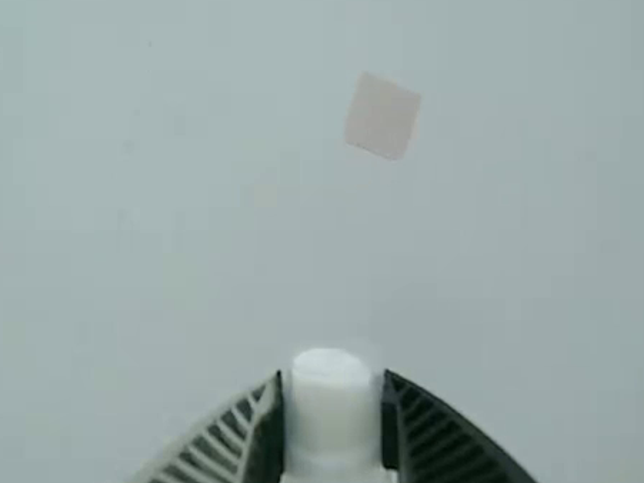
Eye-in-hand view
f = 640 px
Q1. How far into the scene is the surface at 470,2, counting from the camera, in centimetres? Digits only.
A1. 55.0

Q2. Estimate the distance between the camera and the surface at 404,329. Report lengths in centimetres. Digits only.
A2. 61.2

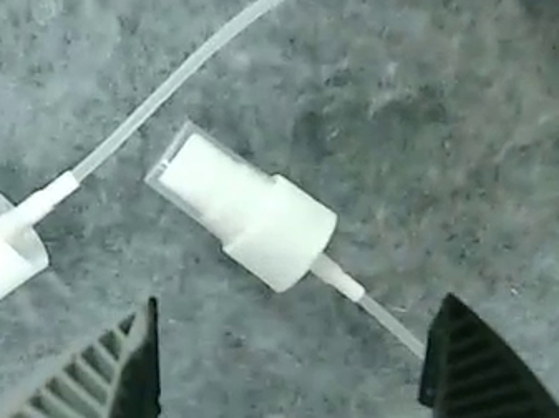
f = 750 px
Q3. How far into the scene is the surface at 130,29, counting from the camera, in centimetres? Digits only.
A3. 16.8

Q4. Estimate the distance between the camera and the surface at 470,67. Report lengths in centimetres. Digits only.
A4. 18.0

